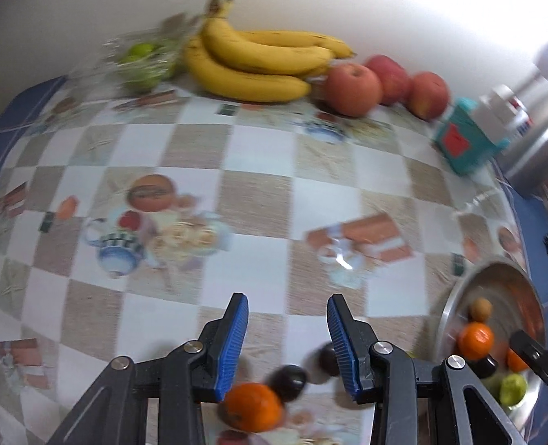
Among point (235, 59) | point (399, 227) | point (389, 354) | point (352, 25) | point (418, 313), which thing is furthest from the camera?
point (352, 25)

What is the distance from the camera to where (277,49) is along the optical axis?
240 mm

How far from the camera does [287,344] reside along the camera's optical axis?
0.560 ft

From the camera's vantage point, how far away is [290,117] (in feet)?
0.89

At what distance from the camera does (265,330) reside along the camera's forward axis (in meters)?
0.17

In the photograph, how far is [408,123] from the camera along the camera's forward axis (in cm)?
30.7

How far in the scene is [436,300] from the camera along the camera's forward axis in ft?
0.64

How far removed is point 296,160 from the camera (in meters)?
0.24

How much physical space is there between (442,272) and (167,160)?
0.30 metres

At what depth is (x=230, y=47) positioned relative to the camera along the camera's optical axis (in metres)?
0.24

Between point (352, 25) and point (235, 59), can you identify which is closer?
point (235, 59)

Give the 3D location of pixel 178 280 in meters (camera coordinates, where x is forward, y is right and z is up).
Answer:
(0.184, -0.076, -0.045)

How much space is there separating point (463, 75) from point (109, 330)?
24.33 inches

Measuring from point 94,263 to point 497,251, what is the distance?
0.45m

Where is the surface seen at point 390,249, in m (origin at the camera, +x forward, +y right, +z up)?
(0.212, 0.107, -0.024)

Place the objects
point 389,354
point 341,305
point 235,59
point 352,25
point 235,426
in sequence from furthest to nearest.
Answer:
point 352,25 → point 235,59 → point 235,426 → point 341,305 → point 389,354

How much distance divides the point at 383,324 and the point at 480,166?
0.27 meters

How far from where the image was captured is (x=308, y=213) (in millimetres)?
219

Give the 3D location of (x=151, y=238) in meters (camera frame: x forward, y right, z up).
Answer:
(0.196, -0.105, -0.013)

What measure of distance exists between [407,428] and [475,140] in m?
0.33

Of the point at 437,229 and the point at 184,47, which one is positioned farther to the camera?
the point at 184,47

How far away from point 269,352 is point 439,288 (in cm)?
17.1
